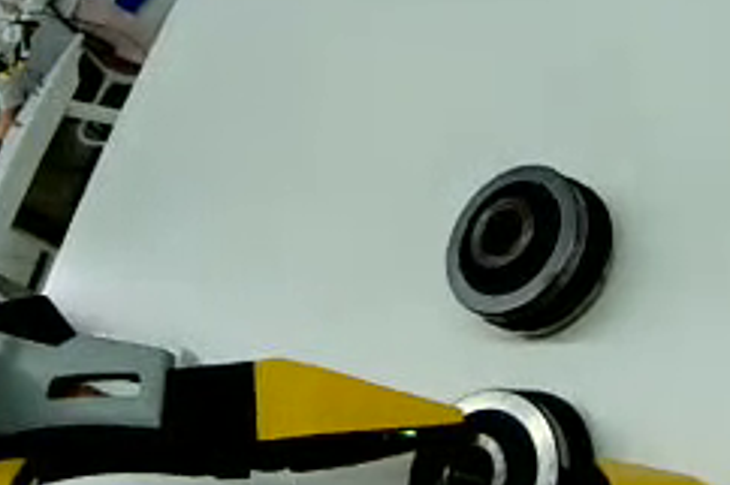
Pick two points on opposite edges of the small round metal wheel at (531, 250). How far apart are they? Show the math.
Physical size ≈ 3.9 cm
Opposite edges: (495, 323), (568, 177)
Size in the image = √((568 − 495)² + (323 − 177)²) = 163 px
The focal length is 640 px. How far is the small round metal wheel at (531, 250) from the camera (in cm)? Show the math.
Depth = focal length × physical size ÷ size in the image = 640 × 3.9 ÷ 163 = 15.3 cm
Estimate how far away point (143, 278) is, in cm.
40.2
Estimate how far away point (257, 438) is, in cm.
13.0
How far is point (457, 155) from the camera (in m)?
0.216
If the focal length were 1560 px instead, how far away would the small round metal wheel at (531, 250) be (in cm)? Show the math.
Depth = focal length × physical size ÷ size in the image = 1560 × 3.9 ÷ 163 = 37.3 cm
